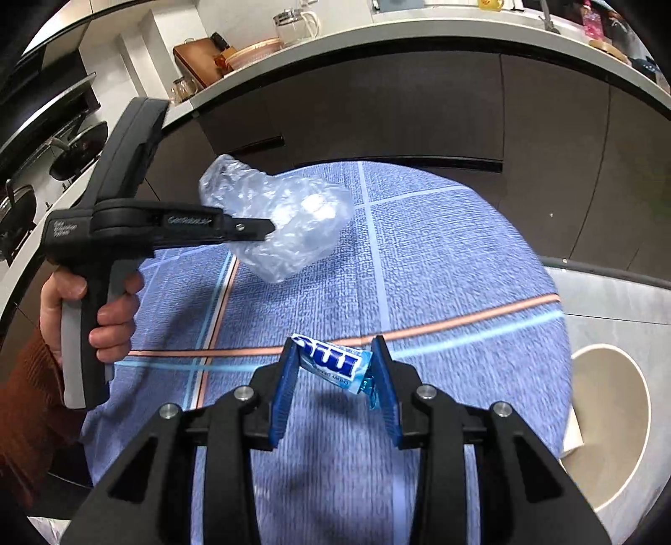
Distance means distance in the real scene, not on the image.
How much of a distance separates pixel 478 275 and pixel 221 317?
223 millimetres

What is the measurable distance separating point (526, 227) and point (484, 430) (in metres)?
0.862

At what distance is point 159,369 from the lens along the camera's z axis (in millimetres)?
199

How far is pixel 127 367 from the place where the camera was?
8.36 inches

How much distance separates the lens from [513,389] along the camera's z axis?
115 millimetres

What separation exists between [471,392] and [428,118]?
26.15 inches

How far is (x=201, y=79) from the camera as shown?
0.861 metres

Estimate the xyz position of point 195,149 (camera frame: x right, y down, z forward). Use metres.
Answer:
(-0.547, -0.503, 0.805)

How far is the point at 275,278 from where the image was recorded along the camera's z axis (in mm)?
214

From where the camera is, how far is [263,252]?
201 mm

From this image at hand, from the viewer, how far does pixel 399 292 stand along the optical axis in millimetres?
187

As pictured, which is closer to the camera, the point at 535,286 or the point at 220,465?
the point at 220,465

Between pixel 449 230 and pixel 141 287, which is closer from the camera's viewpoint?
pixel 141 287

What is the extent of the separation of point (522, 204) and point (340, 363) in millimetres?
802

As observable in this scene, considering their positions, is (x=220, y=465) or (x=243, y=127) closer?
(x=220, y=465)

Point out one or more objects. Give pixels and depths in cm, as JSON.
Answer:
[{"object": "table", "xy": [440, 260], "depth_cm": 19.3}, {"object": "wrapper", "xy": [331, 362], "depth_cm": 11.5}]

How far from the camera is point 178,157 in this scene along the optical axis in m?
0.748

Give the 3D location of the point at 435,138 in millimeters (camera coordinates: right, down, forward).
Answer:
(270, -380, 587)
